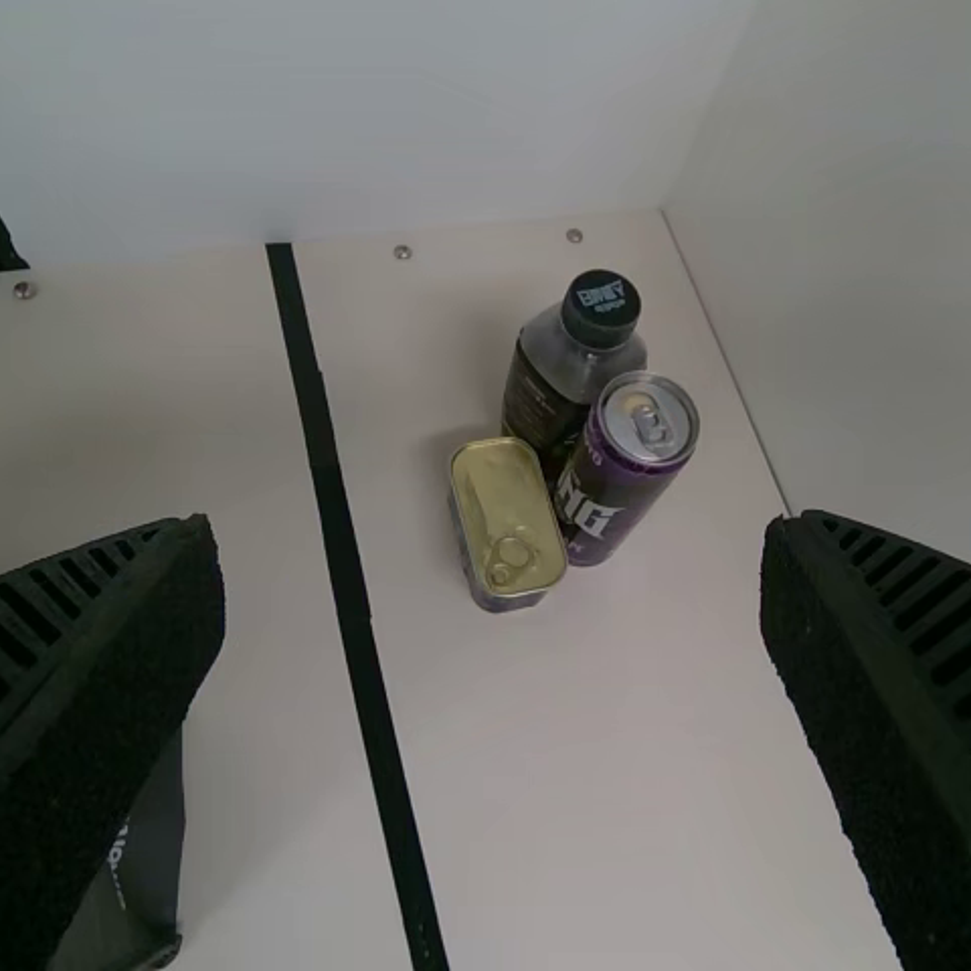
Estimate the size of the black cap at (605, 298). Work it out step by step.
Actual size ≈ 4.1 cm
Edge pixels: (586, 345), (616, 274)
Apparent size = √((616 - 586)² + (345 - 274)²) = 77 px
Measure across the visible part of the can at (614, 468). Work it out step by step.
Actual size ≈ 5.1 cm
Edge pixels: (575, 448), (662, 492)
Apparent size = √((662 - 575)² + (492 - 448)²) = 97 px
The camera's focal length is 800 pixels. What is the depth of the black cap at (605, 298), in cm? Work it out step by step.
Depth = focal length × actual size / apparent size = 800 × 4.1 / 77 = 42.6 cm
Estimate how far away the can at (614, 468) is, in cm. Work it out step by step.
Depth = focal length × actual size / apparent size = 800 × 5.1 / 97 = 42.1 cm
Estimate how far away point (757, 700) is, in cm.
51.0
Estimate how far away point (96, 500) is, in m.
0.480
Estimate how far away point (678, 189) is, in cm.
64.4
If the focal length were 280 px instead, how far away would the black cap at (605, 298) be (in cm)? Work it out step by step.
Depth = focal length × actual size / apparent size = 280 × 4.1 / 77 = 14.9 cm
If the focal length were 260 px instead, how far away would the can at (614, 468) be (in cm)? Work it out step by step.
Depth = focal length × actual size / apparent size = 260 × 5.1 / 97 = 13.7 cm
